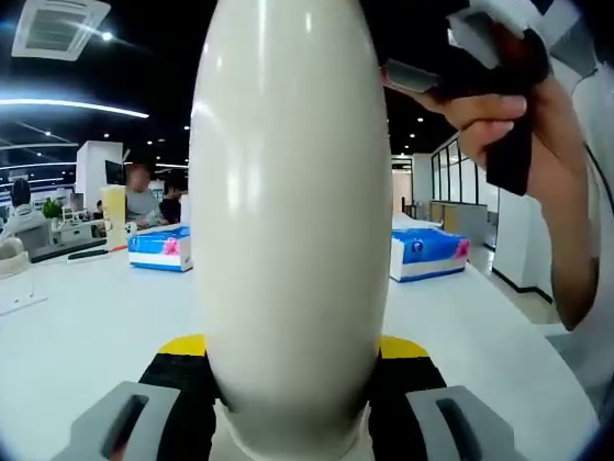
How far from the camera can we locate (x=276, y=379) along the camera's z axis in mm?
53

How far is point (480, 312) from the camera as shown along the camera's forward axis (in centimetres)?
18.0

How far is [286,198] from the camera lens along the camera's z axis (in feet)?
0.156

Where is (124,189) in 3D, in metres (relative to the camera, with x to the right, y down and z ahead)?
(-0.520, -0.118, 0.509)

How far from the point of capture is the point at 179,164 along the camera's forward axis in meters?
4.843

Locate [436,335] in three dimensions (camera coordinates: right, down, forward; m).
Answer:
(0.109, 0.088, 0.159)

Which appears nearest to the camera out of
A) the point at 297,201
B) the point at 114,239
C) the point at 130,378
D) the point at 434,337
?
the point at 297,201

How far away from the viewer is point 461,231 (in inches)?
142.02

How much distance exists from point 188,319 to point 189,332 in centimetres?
2.3

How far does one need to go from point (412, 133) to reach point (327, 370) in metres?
6.379

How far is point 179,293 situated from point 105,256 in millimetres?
375

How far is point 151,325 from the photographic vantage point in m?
0.173

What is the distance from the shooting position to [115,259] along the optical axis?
1.276ft

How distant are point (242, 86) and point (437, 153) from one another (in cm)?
687.0

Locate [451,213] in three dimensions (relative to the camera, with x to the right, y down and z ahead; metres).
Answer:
(2.617, -0.304, 3.622)

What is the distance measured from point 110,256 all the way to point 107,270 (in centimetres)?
14.3

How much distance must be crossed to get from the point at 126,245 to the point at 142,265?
297 mm

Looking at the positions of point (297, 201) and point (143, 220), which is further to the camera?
point (143, 220)

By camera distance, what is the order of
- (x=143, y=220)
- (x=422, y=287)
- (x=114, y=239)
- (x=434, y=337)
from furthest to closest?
(x=143, y=220), (x=114, y=239), (x=422, y=287), (x=434, y=337)

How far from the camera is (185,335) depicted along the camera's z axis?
167mm

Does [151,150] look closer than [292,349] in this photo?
No

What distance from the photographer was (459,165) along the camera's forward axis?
4.866 meters

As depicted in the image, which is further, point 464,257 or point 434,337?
point 464,257
